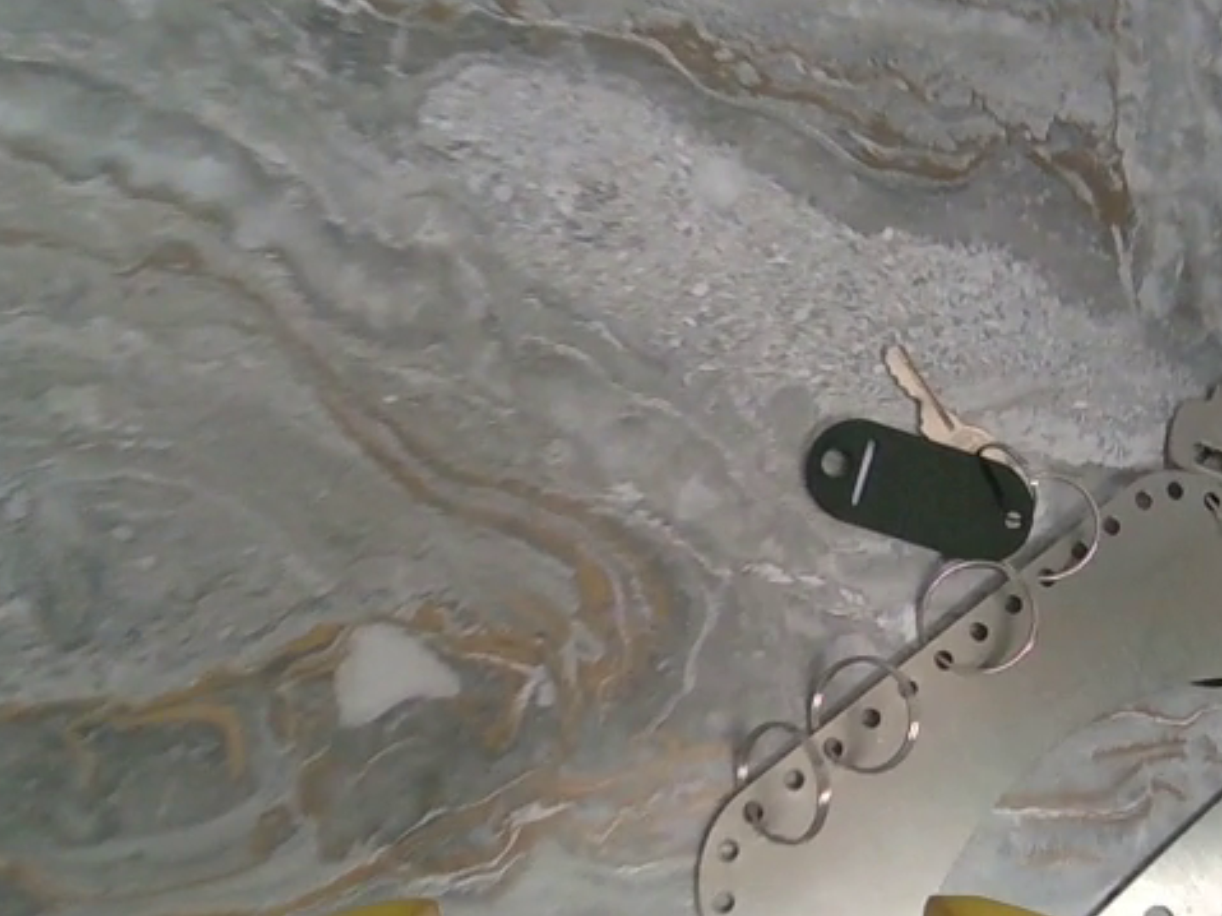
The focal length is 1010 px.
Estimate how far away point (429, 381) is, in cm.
19.8
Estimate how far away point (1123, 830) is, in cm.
20.7
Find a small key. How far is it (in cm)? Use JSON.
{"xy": [945, 427], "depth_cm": 21.8}
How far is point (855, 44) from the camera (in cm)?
23.4
